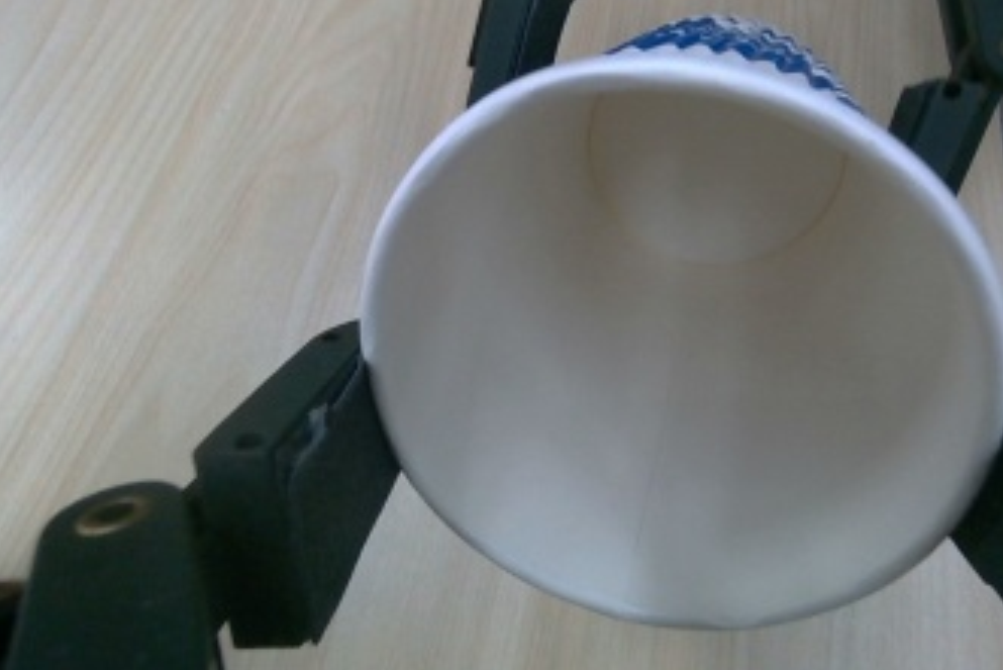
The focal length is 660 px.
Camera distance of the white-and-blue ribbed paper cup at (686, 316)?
132 millimetres or so.

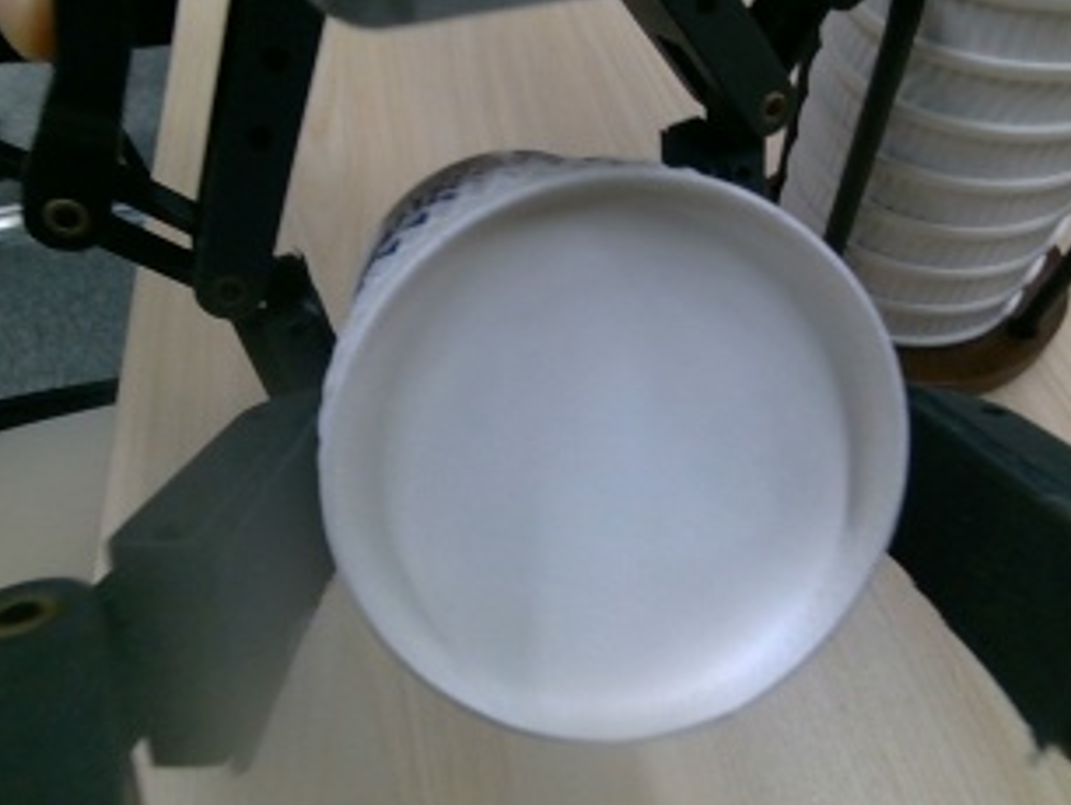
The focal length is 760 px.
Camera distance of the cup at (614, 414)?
71 millimetres or so.

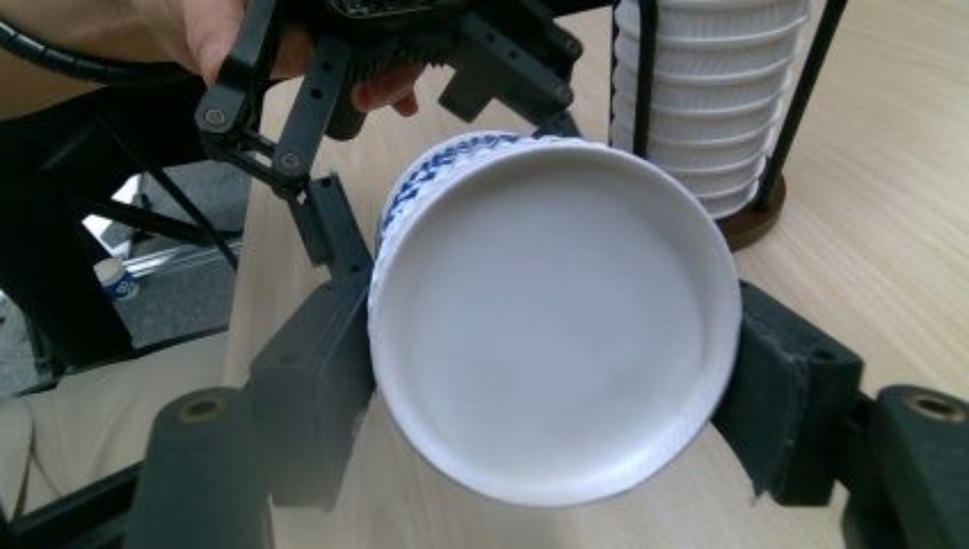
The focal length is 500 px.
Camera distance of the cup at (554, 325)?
76 millimetres or so.

